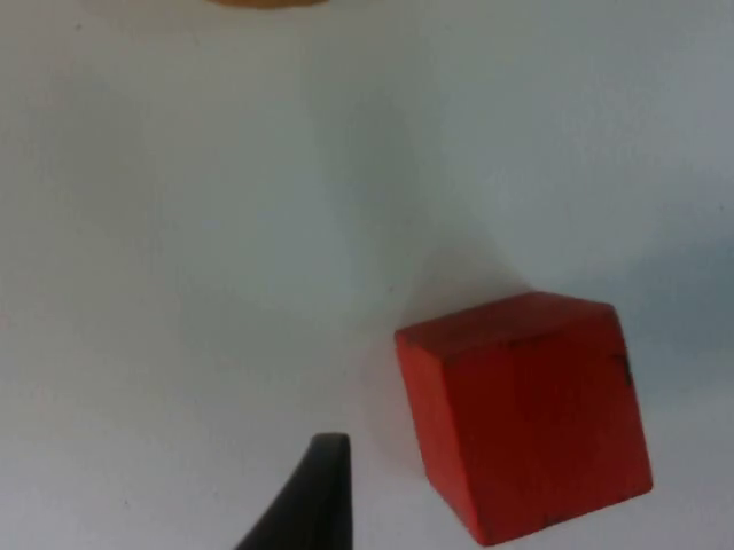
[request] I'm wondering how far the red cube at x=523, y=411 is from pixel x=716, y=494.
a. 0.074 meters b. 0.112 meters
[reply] b.
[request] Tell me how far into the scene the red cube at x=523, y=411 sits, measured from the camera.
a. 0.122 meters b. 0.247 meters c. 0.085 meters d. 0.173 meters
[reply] d.
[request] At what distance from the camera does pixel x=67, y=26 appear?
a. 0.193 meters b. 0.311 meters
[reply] a.
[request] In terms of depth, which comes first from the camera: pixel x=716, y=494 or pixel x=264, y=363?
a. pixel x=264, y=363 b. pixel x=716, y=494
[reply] a.
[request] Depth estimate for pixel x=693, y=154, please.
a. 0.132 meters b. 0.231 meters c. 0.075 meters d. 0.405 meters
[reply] b.
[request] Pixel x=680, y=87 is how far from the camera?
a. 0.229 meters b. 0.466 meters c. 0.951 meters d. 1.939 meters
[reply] a.
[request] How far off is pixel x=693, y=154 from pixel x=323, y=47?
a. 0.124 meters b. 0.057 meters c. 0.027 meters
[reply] a.
